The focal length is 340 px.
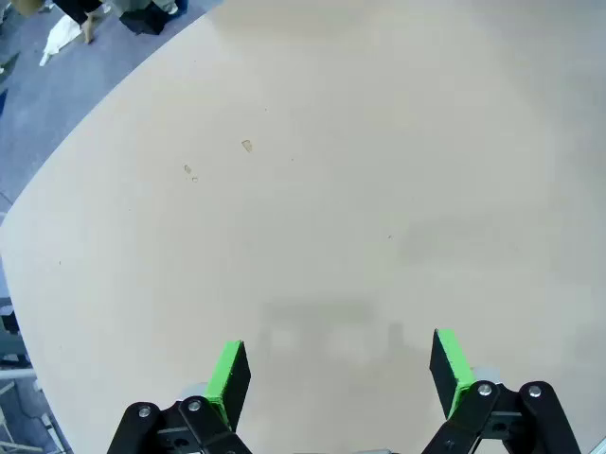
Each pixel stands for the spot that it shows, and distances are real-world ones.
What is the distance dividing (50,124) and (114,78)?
545mm

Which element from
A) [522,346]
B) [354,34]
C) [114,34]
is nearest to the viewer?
[522,346]

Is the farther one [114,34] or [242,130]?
[114,34]

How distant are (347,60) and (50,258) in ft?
1.197

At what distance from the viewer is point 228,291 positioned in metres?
0.254

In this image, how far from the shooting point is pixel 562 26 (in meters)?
0.227

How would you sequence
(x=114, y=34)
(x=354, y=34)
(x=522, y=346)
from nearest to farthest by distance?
(x=522, y=346), (x=354, y=34), (x=114, y=34)

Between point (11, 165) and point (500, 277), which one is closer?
point (500, 277)

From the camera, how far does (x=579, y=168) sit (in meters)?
0.209

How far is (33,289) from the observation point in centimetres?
30.8

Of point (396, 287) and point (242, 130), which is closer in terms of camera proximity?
point (396, 287)

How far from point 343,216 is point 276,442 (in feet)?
0.589

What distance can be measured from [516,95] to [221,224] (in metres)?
0.268

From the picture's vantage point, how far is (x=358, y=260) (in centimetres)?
23.7

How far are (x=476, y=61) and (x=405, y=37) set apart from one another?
6.6 cm

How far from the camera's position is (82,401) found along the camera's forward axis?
0.270 m

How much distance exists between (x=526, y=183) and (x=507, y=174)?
0.056 ft

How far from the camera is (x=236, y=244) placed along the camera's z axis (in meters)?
0.259

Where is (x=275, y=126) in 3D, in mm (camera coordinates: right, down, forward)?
(-22, -85, 269)

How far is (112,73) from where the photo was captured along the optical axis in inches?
61.08

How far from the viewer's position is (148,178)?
289 mm

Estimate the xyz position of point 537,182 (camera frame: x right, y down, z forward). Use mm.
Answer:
(180, -38, 216)

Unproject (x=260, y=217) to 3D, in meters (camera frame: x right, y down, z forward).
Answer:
(-0.031, -0.011, 0.258)
